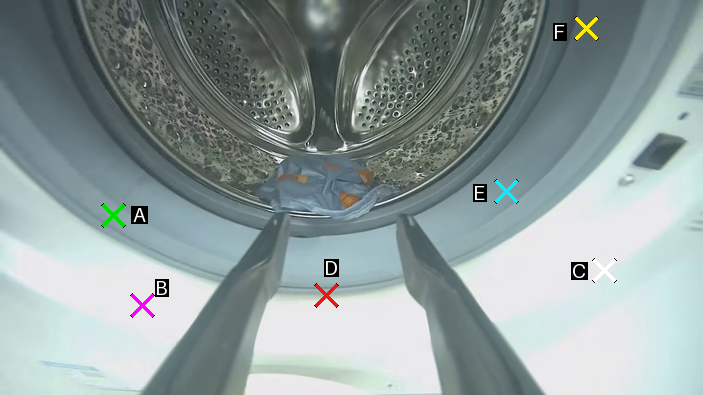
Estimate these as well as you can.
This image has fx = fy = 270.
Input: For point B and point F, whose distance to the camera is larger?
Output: Between point F and point B, the one that lies farther from the camera is point B.
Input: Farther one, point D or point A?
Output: For point D versus point A, the deeper object is point D.
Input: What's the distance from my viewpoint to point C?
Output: The picture puts point C at a depth of 20.8 cm.
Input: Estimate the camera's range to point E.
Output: By my estimate, point E is 18.4 cm from the camera.
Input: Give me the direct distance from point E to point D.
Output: distance from point E to point D is roughly 17.7 cm
